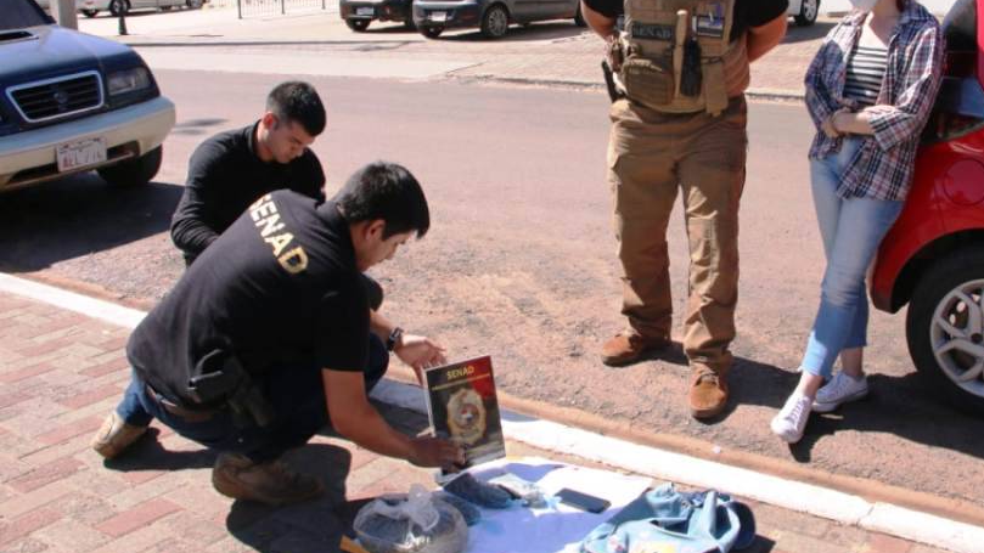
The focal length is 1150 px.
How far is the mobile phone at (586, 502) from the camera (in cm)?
359.2
